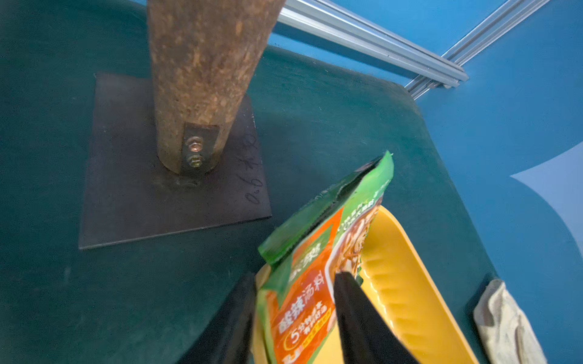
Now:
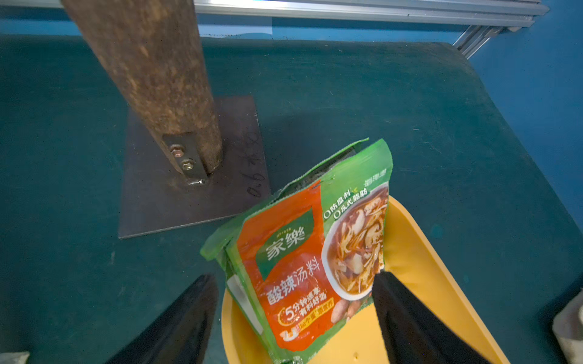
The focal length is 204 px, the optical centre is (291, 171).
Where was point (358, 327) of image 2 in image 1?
hidden
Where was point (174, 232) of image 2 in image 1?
[159, 241]
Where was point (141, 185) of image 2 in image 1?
[114, 180]
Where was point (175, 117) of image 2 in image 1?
[215, 107]
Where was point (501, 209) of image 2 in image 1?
[440, 225]
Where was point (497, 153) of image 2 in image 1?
[435, 180]
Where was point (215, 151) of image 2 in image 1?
[221, 150]
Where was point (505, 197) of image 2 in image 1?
[442, 215]
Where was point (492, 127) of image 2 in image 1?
[432, 159]
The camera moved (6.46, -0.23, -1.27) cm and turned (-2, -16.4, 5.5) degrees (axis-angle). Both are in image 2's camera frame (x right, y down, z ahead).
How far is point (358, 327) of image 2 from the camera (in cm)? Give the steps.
Match in image 1: hidden, so can't triangulate
Estimated depth: about 19.2 cm
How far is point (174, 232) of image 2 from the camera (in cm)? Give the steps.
Match in image 1: (159, 241)
Lens distortion: small
Corrected for the turn = (159, 241) rotated by (2, 16.4, -5.5) degrees = (237, 233)
Disparity in x = 237 - 174 = 63 px
Pixels from centre = 237 - 291 = -54 px
Depth = (focal length * move right - pixels from centre * move ahead) / disparity = (204 * 6.46 - (-54) * (-1.27)) / 63 = (1317.84 - 68.58) / 63 = 1249.26 / 63 = 19.8 cm
